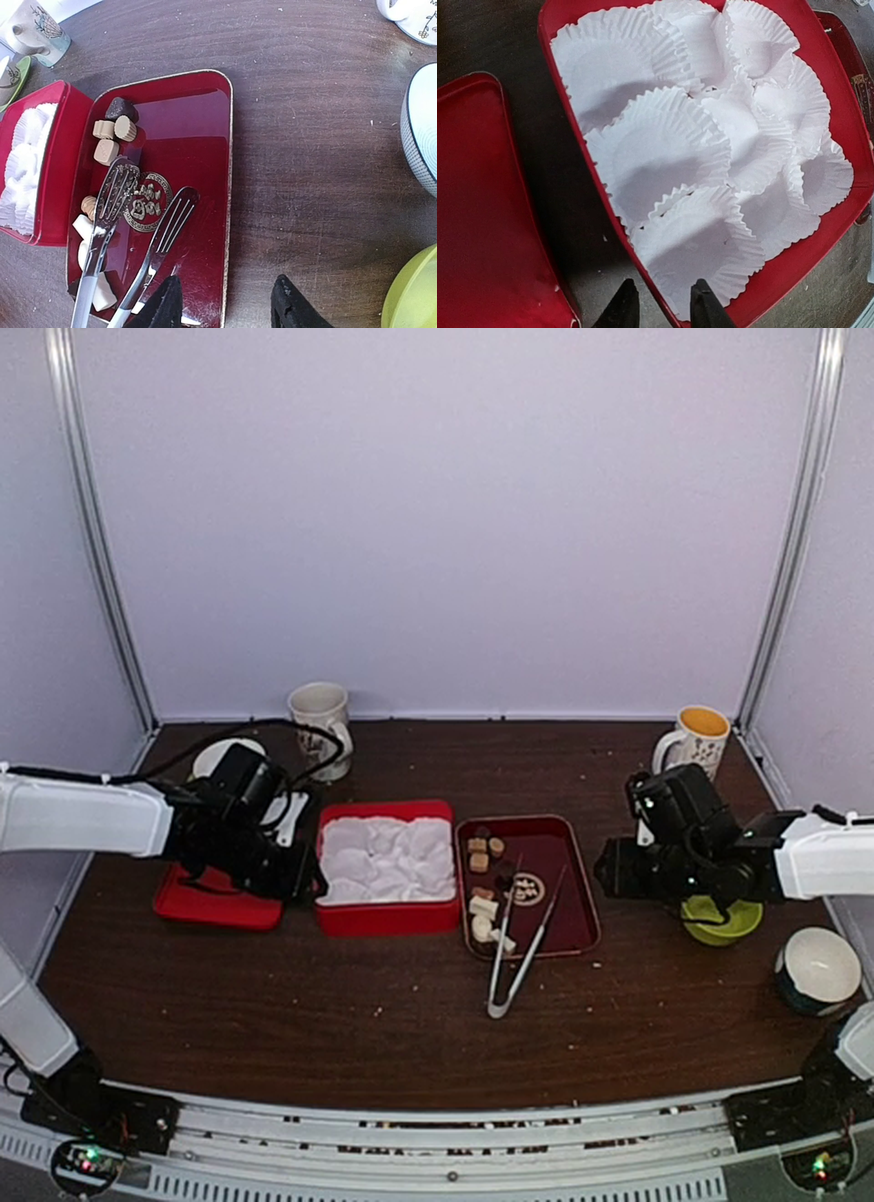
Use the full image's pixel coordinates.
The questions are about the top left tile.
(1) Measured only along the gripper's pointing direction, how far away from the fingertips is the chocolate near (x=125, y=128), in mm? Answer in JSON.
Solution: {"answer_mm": 142}
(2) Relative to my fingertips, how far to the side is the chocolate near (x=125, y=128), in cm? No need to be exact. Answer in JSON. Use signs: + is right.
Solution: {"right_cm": -9}
